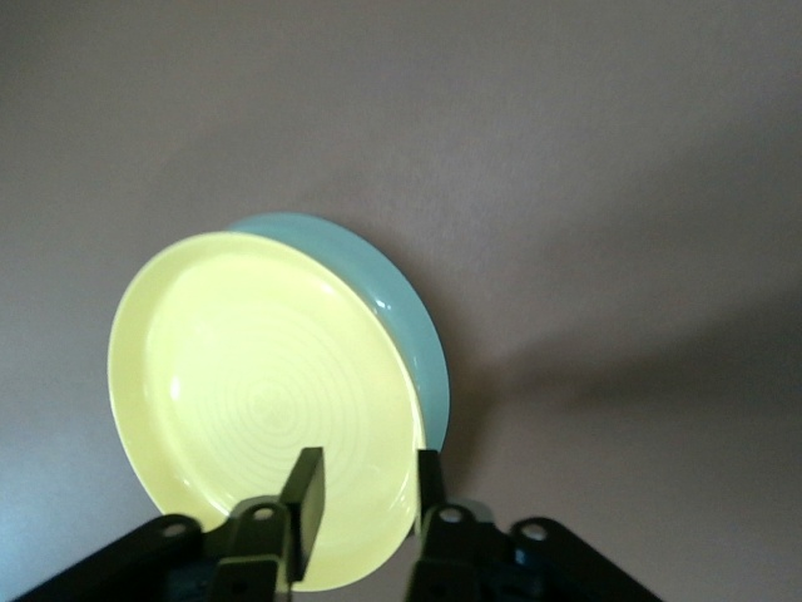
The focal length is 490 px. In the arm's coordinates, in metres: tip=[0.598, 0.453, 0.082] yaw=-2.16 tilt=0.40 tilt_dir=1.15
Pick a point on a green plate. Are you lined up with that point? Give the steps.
Green plate: pixel (419, 339)
Where the gripper would land: (431, 410)
Error right in the image: about -0.010 m
Error up in the image: about 0.031 m
Image right, in the arm's axes = (cos(yaw), sin(yaw)) = (cos(-2.16), sin(-2.16)) = (-0.556, -0.831)
Image up, in the arm's axes = (-sin(yaw), cos(yaw)) = (0.831, -0.556)
Move = error right * image right + error up * image up = -0.010 * (-0.556, -0.831) + 0.031 * (0.831, -0.556) = (0.031, -0.009) m
Target = tip + move = (0.598, 0.453) + (0.031, -0.009) = (0.629, 0.444) m
Length of the move = sqrt(0.031^2 + (-0.009)^2) = 0.032 m
Lined up (within 0.02 m)? 0.032 >= 0.02, so no
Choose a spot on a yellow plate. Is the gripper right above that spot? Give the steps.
Yellow plate: pixel (251, 390)
Where the gripper would land: (431, 410)
Error right in the image: about -0.100 m
Error up in the image: about -0.003 m
Image right, in the arm's axes = (cos(yaw), sin(yaw)) = (cos(-2.16), sin(-2.16)) = (-0.556, -0.831)
Image up, in the arm's axes = (-sin(yaw), cos(yaw)) = (0.831, -0.556)
Move = error right * image right + error up * image up = -0.100 * (-0.556, -0.831) + (-0.003) * (0.831, -0.556) = (0.053, 0.085) m
Target = tip + move = (0.598, 0.453) + (0.053, 0.085) = (0.651, 0.538) m
Length of the move = sqrt(0.053^2 + 0.085^2) = 0.100 m
Lined up (within 0.02 m)? 0.100 >= 0.02, so no
